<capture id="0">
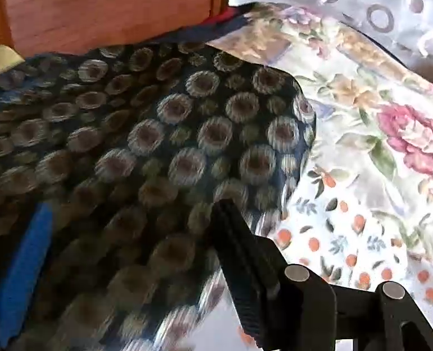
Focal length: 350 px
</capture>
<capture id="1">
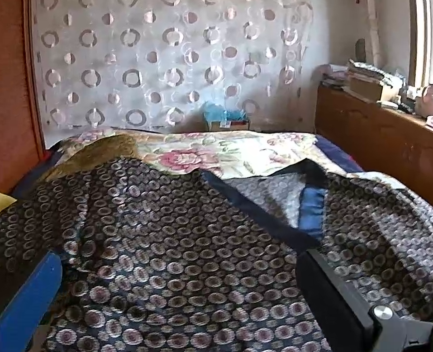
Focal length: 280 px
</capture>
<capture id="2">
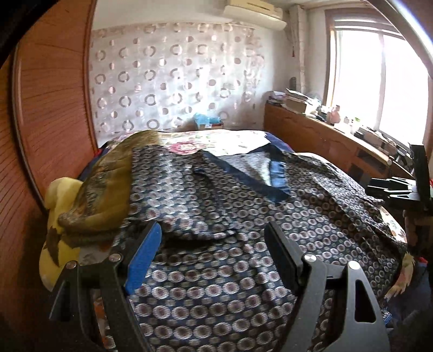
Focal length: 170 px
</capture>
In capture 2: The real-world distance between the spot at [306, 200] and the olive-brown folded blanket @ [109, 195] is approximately 36 cm.
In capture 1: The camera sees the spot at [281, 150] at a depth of 138 cm.
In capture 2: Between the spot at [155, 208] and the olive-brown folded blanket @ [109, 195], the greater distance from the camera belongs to the olive-brown folded blanket @ [109, 195].
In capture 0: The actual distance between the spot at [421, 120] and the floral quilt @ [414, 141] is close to 12 cm.
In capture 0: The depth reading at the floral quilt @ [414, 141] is 83 cm.
